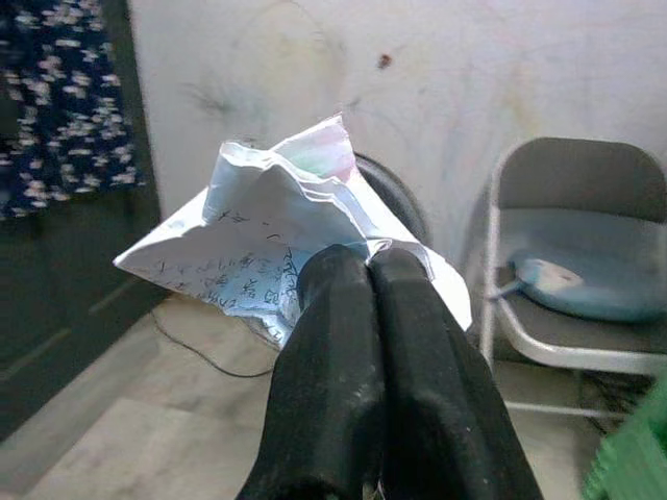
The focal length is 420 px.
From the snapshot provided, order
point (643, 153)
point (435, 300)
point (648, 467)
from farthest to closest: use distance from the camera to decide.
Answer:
1. point (643, 153)
2. point (648, 467)
3. point (435, 300)

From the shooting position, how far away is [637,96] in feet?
3.08

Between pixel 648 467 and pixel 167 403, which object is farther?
pixel 167 403

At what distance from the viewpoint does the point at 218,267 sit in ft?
0.35

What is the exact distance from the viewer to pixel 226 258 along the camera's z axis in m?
0.11

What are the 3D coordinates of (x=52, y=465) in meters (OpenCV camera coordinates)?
(-0.595, 0.463, 0.904)

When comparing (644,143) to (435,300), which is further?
(644,143)

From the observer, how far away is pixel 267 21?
41.62 inches

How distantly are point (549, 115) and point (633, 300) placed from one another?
0.45 m

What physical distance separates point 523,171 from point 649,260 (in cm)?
34.8

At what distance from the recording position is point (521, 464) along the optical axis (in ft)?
0.20

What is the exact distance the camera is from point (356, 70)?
41.62 inches

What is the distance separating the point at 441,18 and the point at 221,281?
104.8cm

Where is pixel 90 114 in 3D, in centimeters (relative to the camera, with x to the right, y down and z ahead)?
(-56.6, -31.0, 98.6)

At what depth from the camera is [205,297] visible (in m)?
0.11

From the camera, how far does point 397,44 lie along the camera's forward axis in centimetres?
101.1

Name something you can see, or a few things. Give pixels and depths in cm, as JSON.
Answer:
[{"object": "crumpled wrapper", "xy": [273, 239], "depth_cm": 10.5}]

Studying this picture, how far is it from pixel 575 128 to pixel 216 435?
1103mm
